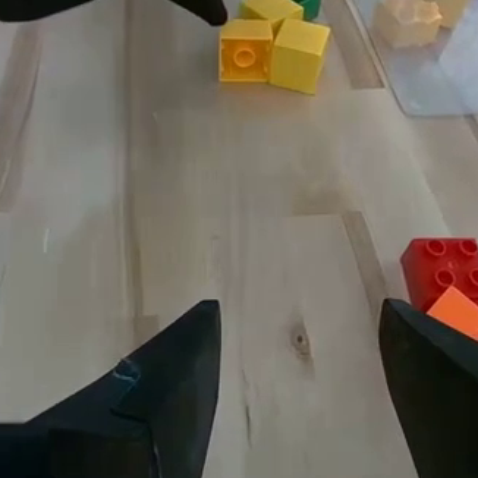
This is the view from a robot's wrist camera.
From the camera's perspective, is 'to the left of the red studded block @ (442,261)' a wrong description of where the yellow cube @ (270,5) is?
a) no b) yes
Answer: a) no
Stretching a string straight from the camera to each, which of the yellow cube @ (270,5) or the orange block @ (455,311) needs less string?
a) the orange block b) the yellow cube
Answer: a) the orange block
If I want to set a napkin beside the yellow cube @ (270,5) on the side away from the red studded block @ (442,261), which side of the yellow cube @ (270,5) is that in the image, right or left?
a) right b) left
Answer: b) left
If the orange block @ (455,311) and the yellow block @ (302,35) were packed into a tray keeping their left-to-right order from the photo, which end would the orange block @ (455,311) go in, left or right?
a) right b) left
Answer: a) right
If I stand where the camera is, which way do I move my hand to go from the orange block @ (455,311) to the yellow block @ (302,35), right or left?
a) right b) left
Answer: b) left
